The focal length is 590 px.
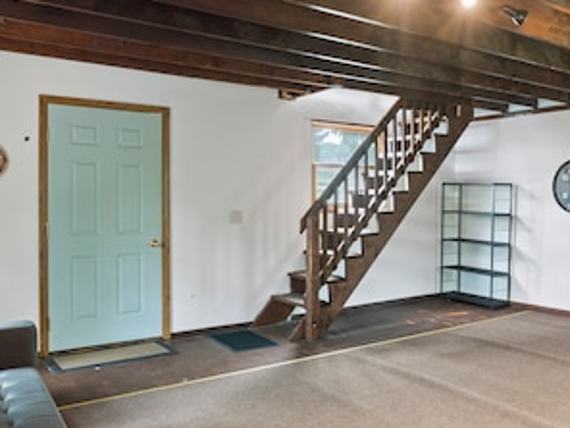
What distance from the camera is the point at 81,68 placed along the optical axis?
509 cm

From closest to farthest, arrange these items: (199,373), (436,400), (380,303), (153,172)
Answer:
(436,400)
(199,373)
(153,172)
(380,303)

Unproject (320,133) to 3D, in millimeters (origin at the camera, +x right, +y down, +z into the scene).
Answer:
(420, -891, 6459)

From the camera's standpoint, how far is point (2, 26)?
14.1 ft

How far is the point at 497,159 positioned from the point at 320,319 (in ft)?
10.2

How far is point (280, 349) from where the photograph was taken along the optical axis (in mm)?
5112

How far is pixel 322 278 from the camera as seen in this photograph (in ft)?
18.2

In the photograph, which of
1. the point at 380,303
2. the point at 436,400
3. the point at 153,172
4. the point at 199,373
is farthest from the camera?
the point at 380,303

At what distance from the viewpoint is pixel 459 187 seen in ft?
23.6

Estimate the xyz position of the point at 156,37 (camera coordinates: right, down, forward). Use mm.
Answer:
(-826, -1174, 3989)

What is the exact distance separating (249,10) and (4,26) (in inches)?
78.8

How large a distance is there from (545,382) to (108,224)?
374 centimetres

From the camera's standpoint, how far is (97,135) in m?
5.19

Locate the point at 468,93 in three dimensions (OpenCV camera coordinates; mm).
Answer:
(1928, -1257, 5869)

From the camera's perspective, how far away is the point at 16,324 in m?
3.33

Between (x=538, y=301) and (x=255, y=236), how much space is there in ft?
10.8

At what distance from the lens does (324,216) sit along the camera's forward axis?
5.55 m

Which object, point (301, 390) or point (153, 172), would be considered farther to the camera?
point (153, 172)

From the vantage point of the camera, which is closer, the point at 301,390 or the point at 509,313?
the point at 301,390

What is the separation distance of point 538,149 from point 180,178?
3931mm

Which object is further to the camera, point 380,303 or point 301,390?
point 380,303

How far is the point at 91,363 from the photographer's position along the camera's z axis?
16.0 ft

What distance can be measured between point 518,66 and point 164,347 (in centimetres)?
390
